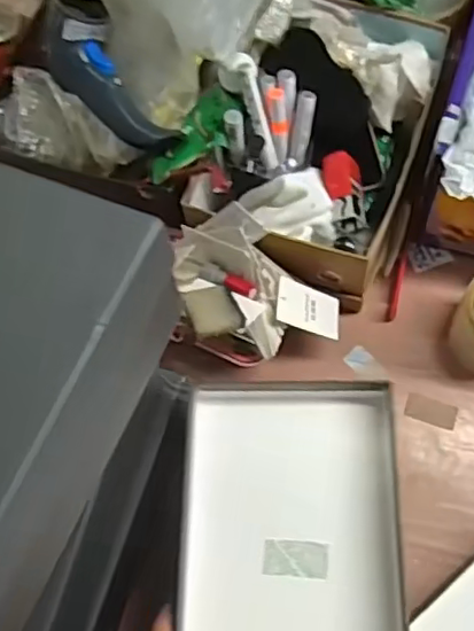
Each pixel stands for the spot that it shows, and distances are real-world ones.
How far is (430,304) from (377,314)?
0.06 metres

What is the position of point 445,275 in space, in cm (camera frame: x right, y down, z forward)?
(22.1, -4.2, 70.3)

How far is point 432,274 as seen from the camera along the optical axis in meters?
0.70

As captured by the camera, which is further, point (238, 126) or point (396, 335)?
point (396, 335)

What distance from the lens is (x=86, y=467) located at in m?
0.34

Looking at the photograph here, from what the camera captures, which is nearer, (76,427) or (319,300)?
(76,427)

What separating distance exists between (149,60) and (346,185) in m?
0.22

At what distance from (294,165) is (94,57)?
20.8 centimetres

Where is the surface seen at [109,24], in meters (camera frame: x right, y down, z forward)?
(-0.120, -0.278, 0.668)

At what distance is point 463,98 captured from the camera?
649 mm

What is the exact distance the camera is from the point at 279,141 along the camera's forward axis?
2.193 feet

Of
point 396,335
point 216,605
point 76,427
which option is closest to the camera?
point 76,427

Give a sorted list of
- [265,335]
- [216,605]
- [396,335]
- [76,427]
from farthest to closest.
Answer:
[396,335] → [265,335] → [216,605] → [76,427]

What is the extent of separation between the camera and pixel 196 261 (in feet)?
2.10

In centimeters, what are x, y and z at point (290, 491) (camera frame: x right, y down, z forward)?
(4.4, 14.1, 54.4)

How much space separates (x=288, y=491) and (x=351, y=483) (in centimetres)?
5.1

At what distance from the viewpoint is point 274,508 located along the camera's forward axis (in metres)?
0.54

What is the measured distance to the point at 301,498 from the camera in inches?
21.38

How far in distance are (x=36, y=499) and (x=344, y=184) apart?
443mm

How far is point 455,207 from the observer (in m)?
0.65

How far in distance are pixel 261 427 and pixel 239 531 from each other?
8.3cm

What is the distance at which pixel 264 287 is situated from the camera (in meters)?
0.61

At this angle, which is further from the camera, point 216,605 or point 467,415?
point 467,415
